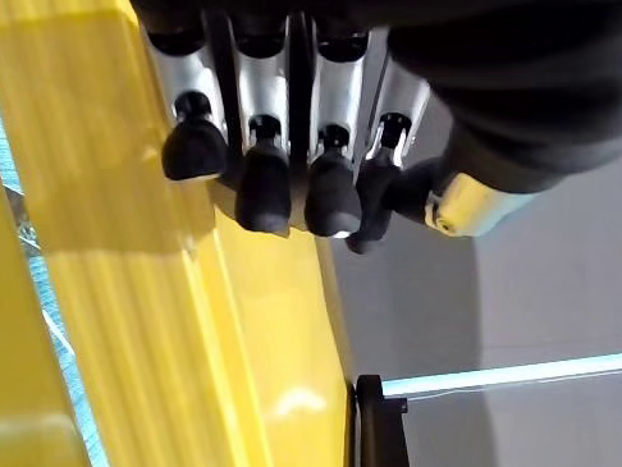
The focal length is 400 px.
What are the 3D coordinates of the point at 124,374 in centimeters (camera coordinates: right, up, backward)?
(-6.1, -4.6, -12.7)

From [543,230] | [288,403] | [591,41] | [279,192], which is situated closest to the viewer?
[591,41]

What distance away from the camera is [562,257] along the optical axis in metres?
0.722

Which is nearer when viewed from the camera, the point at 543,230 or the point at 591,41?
the point at 591,41

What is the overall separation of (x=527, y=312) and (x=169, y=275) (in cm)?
76.9

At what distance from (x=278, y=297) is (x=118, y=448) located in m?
0.099

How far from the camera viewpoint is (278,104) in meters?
0.096

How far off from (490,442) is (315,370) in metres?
0.671

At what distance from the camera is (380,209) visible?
0.113 m

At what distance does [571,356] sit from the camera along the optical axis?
2.425 feet

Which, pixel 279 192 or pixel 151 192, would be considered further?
pixel 151 192

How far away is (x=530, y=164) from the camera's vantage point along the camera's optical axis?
6.7 centimetres

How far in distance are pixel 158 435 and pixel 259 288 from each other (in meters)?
0.067

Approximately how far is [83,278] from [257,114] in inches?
3.11

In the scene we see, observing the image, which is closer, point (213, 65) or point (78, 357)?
point (213, 65)

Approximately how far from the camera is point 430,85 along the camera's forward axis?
0.208 feet

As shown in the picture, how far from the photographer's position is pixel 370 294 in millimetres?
769

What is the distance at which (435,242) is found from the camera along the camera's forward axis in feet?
2.439

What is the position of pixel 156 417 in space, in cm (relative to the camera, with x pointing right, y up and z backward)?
(-5.1, -6.1, -12.7)

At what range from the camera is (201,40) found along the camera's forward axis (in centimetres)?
8.4

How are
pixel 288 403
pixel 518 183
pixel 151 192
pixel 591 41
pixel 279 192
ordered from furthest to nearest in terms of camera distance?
pixel 288 403 → pixel 151 192 → pixel 279 192 → pixel 518 183 → pixel 591 41

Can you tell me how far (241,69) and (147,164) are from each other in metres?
0.047

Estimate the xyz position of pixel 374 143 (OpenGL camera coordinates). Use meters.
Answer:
(0.017, 0.024, -0.111)
